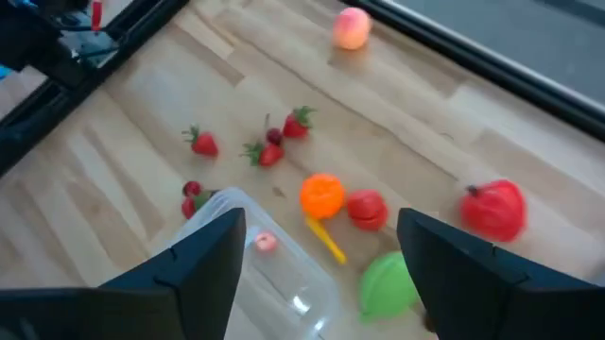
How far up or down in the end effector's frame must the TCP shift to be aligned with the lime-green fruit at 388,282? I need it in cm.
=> 14.8 centimetres down.
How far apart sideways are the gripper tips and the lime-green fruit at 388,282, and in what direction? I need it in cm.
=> 7.1 centimetres to the right.
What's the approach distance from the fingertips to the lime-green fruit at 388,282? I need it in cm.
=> 14.0 centimetres.
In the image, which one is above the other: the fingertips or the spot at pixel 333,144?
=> The spot at pixel 333,144.
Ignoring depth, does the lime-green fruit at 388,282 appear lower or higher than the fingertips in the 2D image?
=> Lower.
